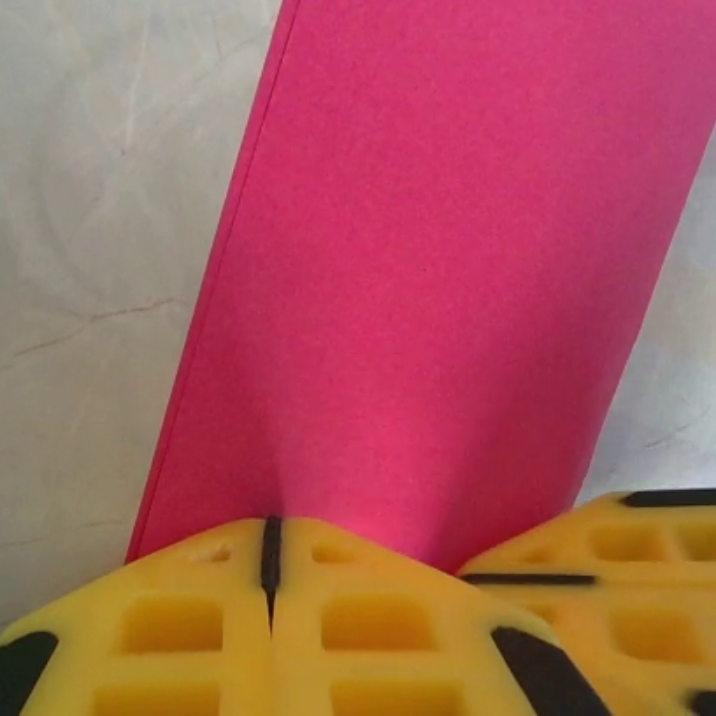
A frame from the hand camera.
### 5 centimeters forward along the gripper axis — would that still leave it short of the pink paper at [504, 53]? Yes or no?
No

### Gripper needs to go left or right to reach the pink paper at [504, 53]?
Right, I think.

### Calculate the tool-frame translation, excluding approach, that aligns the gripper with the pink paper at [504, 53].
Move 2.9 centimeters to the right and 6.2 centimeters up.

